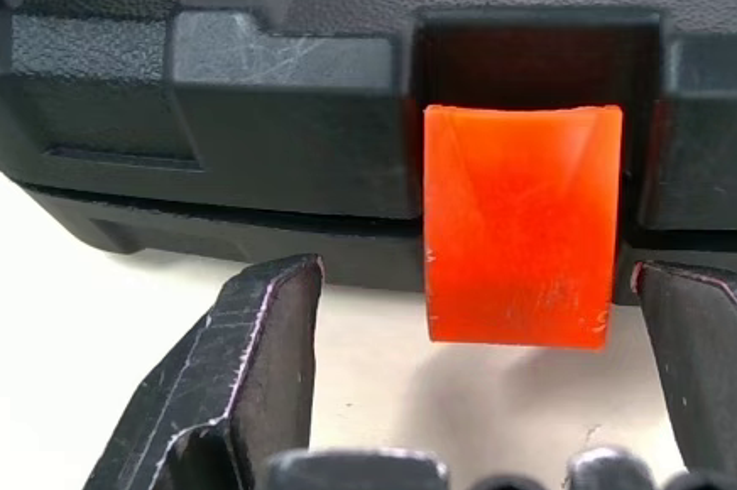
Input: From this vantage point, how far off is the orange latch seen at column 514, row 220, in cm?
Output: 9.6 centimetres
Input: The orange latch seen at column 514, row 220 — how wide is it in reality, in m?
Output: 0.027 metres
